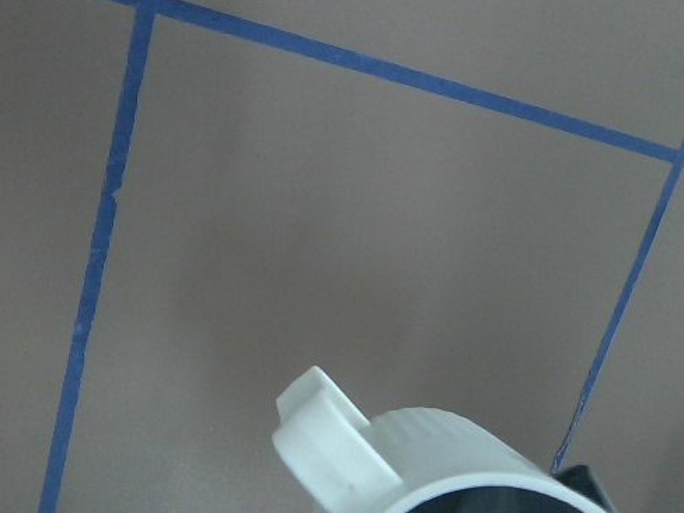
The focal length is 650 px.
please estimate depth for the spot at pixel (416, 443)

about 19.0 cm

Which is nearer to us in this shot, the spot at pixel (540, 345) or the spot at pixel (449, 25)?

the spot at pixel (449, 25)

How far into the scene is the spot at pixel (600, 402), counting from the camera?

about 54.8 cm

